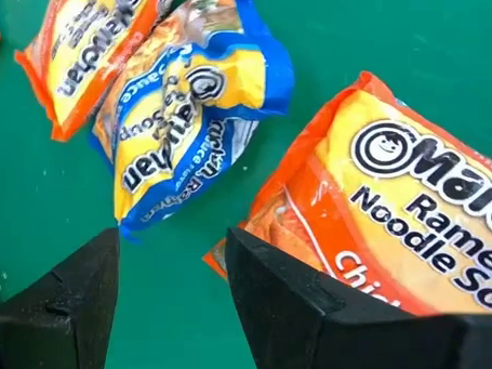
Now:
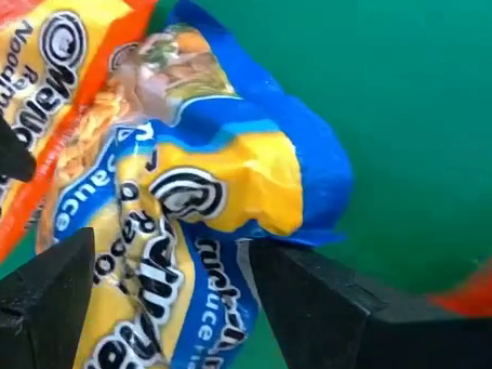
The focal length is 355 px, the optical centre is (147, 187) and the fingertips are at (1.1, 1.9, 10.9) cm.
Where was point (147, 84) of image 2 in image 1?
[193, 23]
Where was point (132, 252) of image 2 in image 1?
[168, 111]
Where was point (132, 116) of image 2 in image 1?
[180, 42]
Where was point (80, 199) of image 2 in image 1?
[139, 87]
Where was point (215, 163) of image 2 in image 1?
[222, 64]
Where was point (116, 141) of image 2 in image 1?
[167, 54]
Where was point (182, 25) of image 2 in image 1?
out of view
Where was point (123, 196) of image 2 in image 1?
[169, 82]
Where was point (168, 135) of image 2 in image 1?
[199, 50]
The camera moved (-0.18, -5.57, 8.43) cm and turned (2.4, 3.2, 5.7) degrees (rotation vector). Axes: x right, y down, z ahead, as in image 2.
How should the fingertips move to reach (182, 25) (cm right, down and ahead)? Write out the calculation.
Same point in image 1: out of view, so can't triangulate
Depth ≈ 13.6 cm
Right of the camera = (x − centre x) × depth ÷ focal length = (182 − 147) × 13.6 ÷ 355 = 1.3 cm
Down from the camera = (y − centre y) × depth ÷ focal length = (25 − 187) × 13.6 ÷ 355 = -6.2 cm
From the fingertips = (right, down, depth) − fingertips = (1.3, -6.2, 13.6) − (1.1, 1.9, 10.9) = (0.2, -8.1, 2.7) cm
Between the fingers? no
